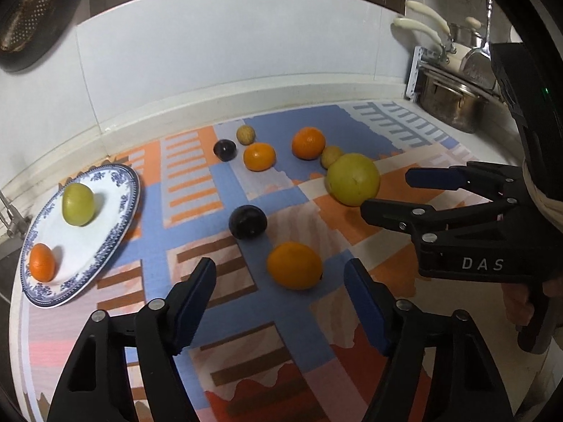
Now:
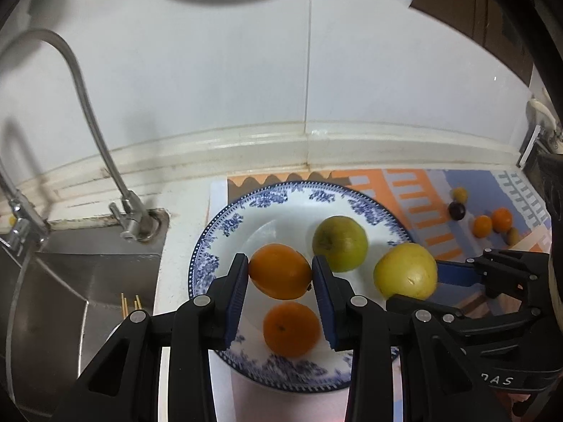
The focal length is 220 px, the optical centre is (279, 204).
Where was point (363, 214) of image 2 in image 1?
[116, 180]
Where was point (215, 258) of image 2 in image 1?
[36, 232]
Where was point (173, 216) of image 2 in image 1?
[34, 217]
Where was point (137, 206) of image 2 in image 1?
[15, 214]
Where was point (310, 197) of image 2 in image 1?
[91, 179]
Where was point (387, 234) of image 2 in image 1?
[124, 190]
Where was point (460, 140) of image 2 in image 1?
[276, 84]
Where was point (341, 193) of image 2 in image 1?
[110, 169]
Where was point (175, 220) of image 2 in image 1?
[34, 219]
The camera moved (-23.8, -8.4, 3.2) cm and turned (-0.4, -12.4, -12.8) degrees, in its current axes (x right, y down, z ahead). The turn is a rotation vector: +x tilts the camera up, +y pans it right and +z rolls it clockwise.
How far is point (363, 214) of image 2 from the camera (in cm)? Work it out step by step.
Same point in image 1: (116, 180)
Lens distortion: too large to triangulate
Estimated depth ≈ 23.2 cm
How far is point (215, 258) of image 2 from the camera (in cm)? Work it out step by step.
Same point in image 1: (36, 232)
Lens distortion: too large to triangulate
Estimated depth ≈ 19.4 cm
